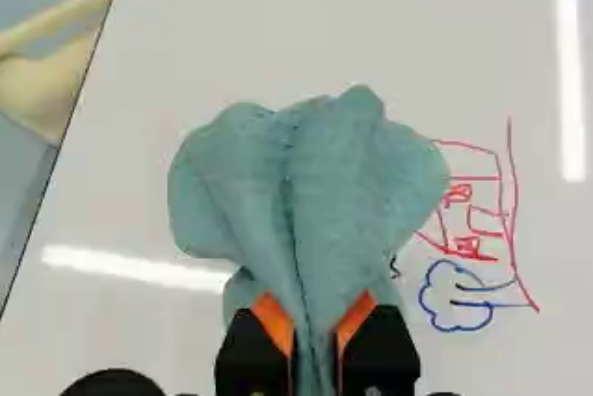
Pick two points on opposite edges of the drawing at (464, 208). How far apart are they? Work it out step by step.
Real size ≈ 14.7 cm
Opposite edges: (455, 142), (482, 328)
Size in the image = √((482 − 455)² + (328 − 142)²) = 188 px
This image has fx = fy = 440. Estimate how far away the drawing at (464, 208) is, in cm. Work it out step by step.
Distance = focal length × real size / size in the image = 440 × 14.7 / 188 = 34.4 cm
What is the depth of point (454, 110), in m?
0.37
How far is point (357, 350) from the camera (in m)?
0.14
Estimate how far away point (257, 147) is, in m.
0.19
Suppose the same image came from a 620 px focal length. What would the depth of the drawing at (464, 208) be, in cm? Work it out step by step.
Distance = focal length × real size / size in the image = 620 × 14.7 / 188 = 48.5 cm
